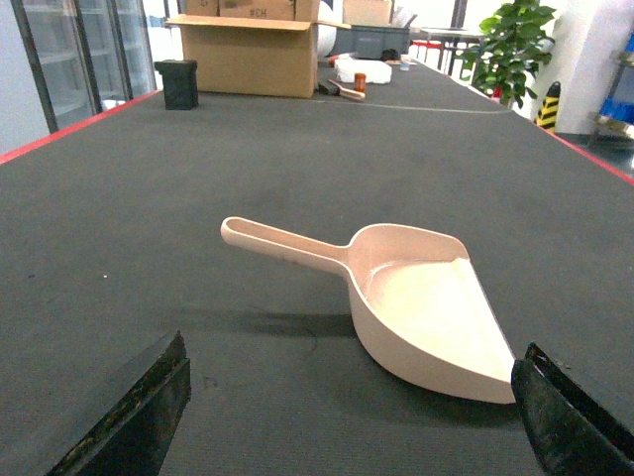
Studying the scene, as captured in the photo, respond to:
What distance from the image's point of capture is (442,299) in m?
0.43

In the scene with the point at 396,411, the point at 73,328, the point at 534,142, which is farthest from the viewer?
the point at 534,142

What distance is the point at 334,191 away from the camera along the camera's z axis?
72.3 cm

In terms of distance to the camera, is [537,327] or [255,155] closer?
[537,327]

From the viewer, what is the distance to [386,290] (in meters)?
0.44

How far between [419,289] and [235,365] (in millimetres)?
218

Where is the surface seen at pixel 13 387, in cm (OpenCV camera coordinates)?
(-25.5, 11.4, 32.1)

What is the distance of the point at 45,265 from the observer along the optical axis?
480 millimetres

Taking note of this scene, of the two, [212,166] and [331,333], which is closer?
[331,333]

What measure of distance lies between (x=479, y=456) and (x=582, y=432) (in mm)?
244

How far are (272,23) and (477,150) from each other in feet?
2.54

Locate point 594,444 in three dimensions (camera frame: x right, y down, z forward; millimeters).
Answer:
(50, 37, 74)

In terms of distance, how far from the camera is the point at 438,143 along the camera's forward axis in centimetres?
101.1

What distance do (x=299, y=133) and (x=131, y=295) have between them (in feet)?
2.50

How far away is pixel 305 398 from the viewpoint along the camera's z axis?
12.76 inches

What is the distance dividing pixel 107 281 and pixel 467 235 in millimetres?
475

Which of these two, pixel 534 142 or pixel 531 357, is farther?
pixel 534 142

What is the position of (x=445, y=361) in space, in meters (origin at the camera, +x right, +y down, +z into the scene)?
(0.093, 0.090, 0.315)

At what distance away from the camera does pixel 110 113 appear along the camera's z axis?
124.8cm

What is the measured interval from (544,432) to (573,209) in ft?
2.29

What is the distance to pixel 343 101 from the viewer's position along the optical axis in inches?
59.61

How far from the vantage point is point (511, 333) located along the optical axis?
397 mm

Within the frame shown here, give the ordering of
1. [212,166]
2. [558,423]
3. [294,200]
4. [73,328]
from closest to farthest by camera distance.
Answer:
[558,423]
[73,328]
[294,200]
[212,166]
